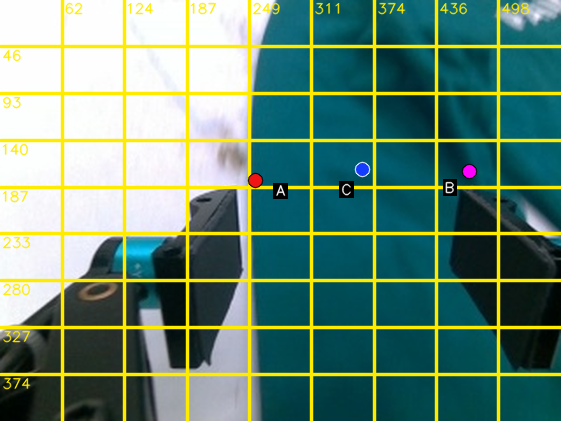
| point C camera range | 0.179 metres |
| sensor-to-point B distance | 0.180 metres |
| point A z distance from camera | 0.172 metres |
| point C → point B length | 0.054 metres |
